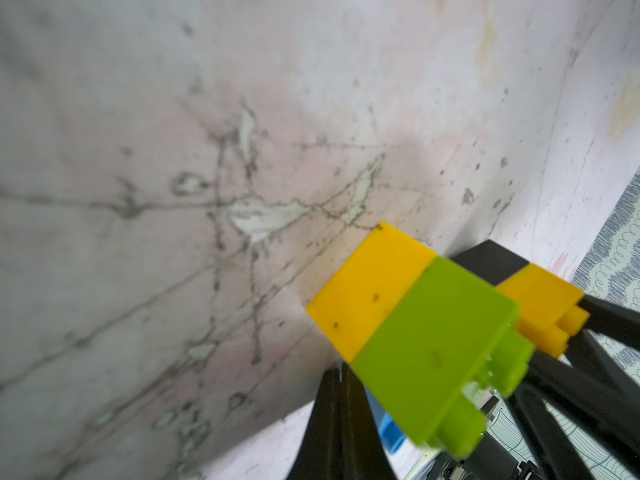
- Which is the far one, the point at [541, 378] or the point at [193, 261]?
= point at [541, 378]
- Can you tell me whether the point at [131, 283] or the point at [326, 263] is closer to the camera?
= point at [131, 283]
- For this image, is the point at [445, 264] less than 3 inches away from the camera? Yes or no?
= yes
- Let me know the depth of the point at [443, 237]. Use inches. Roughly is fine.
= 4
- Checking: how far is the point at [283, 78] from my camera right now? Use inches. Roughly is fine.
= 2
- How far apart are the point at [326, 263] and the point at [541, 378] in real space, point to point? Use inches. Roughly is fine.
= 3
